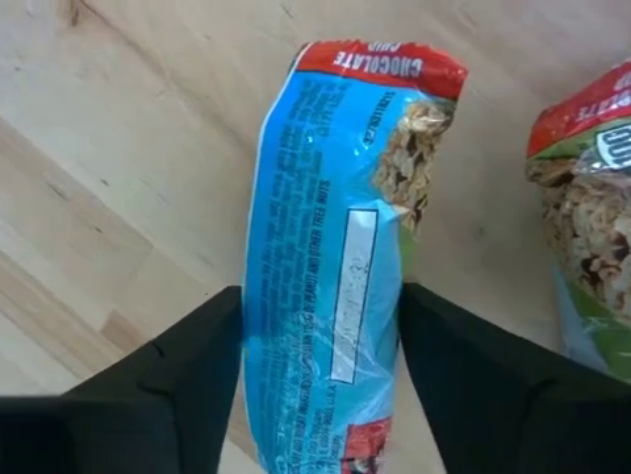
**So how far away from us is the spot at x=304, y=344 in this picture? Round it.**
3 in.

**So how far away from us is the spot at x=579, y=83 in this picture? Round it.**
3 in.

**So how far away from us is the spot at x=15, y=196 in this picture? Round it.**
5 in.

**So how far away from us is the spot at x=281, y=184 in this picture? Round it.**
3 in.

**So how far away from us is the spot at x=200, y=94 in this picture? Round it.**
4 in.

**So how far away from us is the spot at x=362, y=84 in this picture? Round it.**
3 in.

